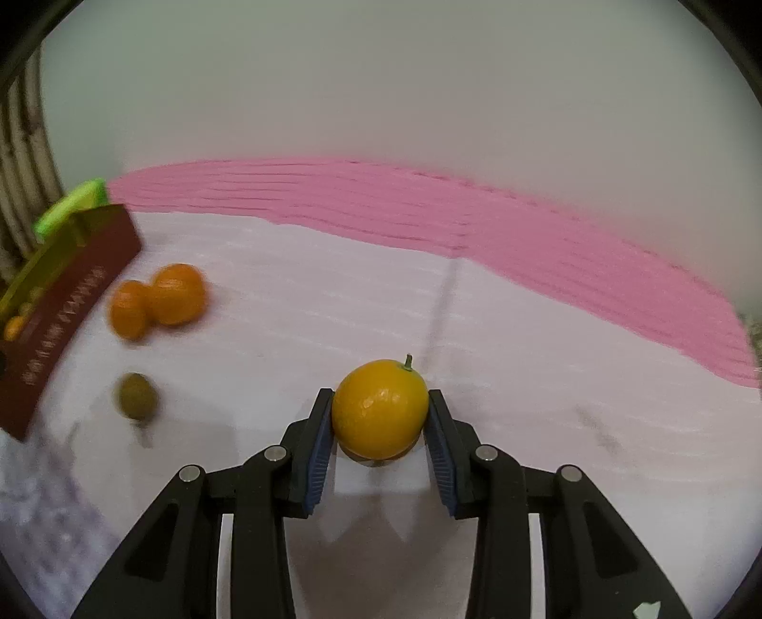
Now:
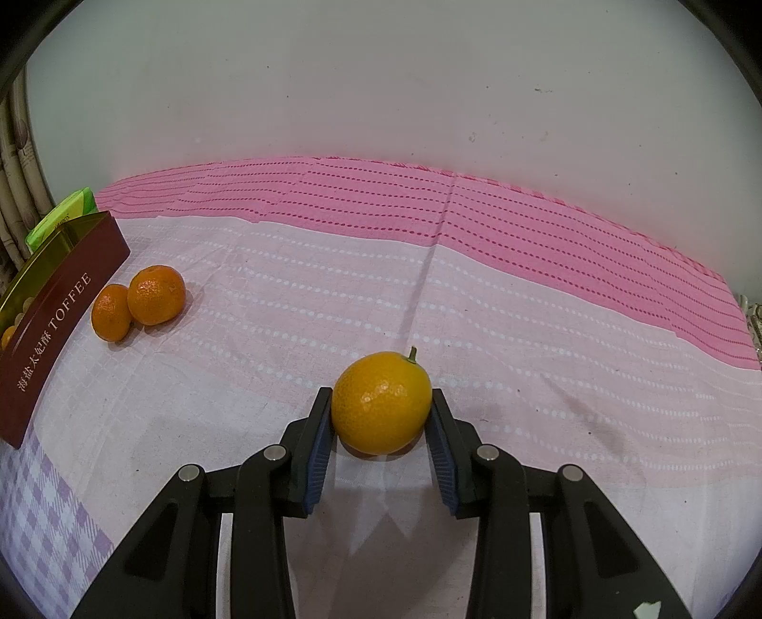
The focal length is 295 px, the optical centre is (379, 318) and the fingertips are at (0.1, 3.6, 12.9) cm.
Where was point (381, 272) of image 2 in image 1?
[404, 281]
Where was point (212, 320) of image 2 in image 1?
[233, 322]
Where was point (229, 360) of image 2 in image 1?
[250, 363]
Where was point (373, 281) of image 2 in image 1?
[396, 290]
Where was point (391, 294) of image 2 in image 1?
[413, 303]
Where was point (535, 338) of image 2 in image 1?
[546, 349]
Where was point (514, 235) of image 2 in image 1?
[530, 250]
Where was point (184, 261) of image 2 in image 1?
[202, 260]
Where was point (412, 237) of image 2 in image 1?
[433, 247]
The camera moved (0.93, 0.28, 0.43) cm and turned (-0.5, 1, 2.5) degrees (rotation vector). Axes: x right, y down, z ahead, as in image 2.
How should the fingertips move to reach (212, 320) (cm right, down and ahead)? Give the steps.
Match in image 1: (233, 322)
Lens distortion: too large to triangulate
Depth by eye ≈ 15.3 cm
Right of the camera ≈ -9.8 cm
Down from the camera ≈ 0.1 cm
From the fingertips = (right, down, depth) - fingertips = (-9.8, 0.1, 15.3) - (0.1, 3.6, 12.9) = (-9.9, -3.5, 2.4) cm
Is that point where the fingertips would close? no
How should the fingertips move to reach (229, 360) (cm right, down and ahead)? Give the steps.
Match in image 1: (250, 363)
Lens distortion: too large to triangulate
Depth by eye ≈ 13.6 cm
Right of the camera ≈ -7.7 cm
Down from the camera ≈ 2.2 cm
From the fingertips = (right, down, depth) - fingertips = (-7.7, 2.2, 13.6) - (0.1, 3.6, 12.9) = (-7.8, -1.4, 0.7) cm
Is that point where the fingertips would close? no
